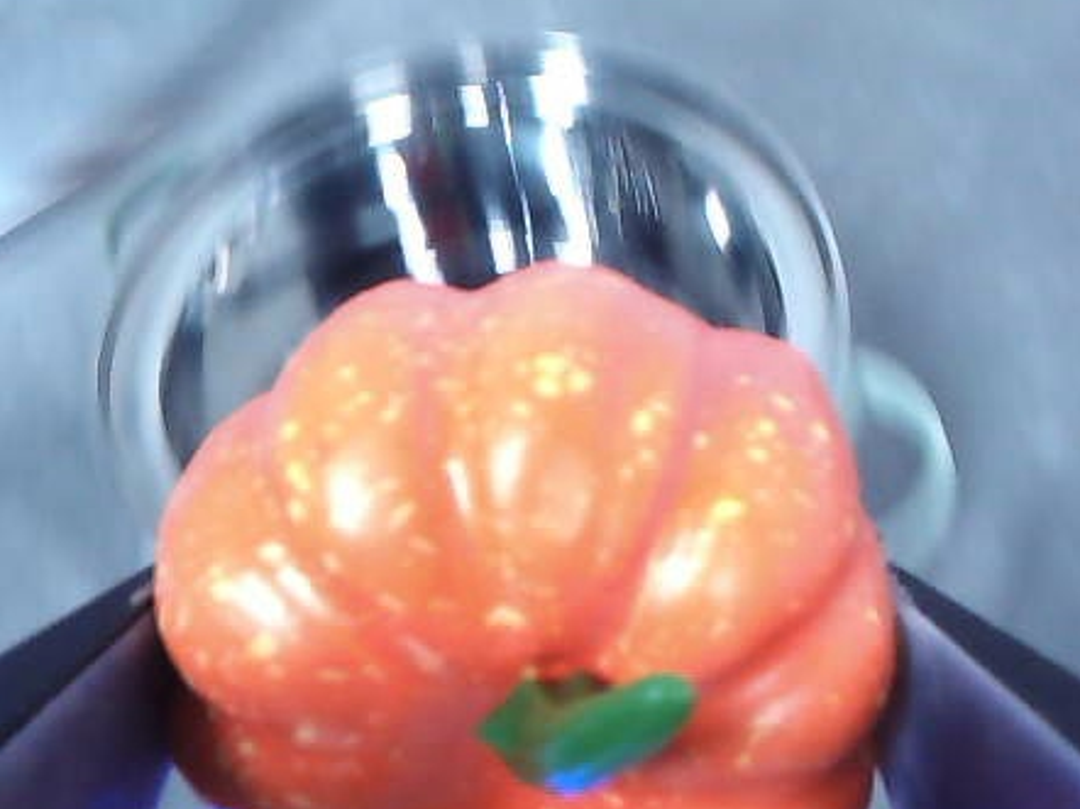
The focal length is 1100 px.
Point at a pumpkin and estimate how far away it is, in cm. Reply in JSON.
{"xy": [524, 585], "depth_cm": 8.8}
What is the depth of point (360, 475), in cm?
9.0
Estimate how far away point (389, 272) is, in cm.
45.8
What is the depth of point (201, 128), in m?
0.631
